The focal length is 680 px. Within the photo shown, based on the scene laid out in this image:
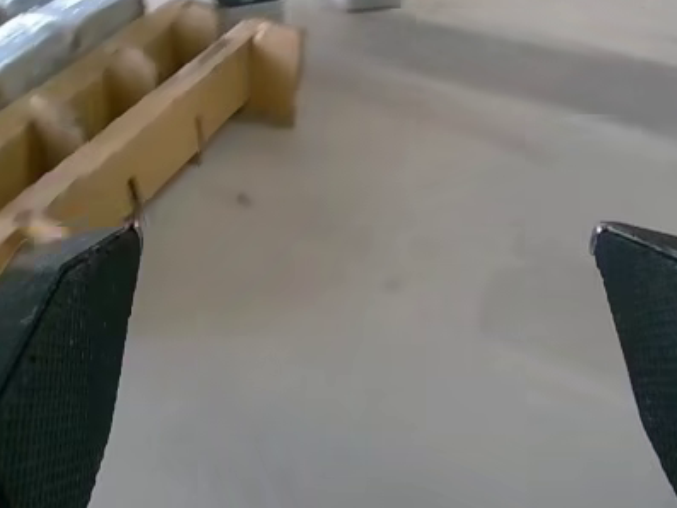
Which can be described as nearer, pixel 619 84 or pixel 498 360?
pixel 498 360

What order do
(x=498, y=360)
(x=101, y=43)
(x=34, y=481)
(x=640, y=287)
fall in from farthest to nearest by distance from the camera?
(x=101, y=43), (x=498, y=360), (x=640, y=287), (x=34, y=481)

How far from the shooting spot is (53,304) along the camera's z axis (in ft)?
0.229

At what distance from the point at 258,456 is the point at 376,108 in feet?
0.602

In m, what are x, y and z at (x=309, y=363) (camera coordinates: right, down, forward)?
(-0.009, 0.035, 0.217)

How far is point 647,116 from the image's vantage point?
0.323 metres

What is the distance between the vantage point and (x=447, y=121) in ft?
1.034

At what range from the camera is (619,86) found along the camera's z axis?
1.117 feet

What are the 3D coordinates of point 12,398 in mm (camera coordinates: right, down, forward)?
(-30, 13, 62)

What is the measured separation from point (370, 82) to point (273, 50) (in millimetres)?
61

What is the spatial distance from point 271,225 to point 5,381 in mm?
201

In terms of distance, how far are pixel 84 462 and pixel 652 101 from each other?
32.9cm

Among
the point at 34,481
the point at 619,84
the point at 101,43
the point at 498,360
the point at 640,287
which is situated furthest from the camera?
the point at 619,84

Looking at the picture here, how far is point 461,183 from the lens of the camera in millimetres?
286

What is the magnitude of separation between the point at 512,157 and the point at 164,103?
0.499 feet

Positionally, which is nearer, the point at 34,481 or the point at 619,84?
the point at 34,481

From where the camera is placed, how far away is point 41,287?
0.235 ft

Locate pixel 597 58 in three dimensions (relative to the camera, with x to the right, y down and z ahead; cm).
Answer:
(13.9, -10.5, 35.7)

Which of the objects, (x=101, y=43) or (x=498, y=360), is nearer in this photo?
(x=498, y=360)

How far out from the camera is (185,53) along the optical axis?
301 millimetres

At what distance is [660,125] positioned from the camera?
1.044ft

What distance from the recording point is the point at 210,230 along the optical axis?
0.257 m

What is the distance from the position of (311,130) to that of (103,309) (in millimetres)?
231
